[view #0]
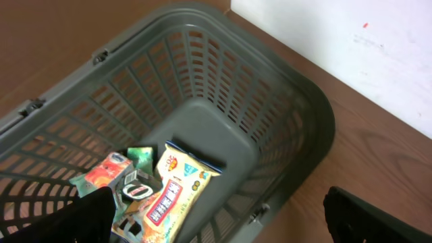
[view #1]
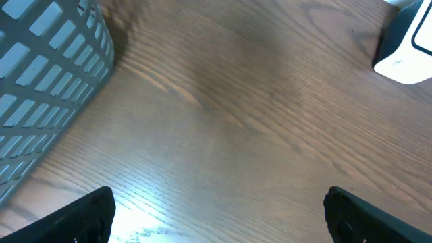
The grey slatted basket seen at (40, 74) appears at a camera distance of seventeen centimetres.
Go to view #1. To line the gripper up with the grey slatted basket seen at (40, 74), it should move fourteen centimetres left and three centimetres up.
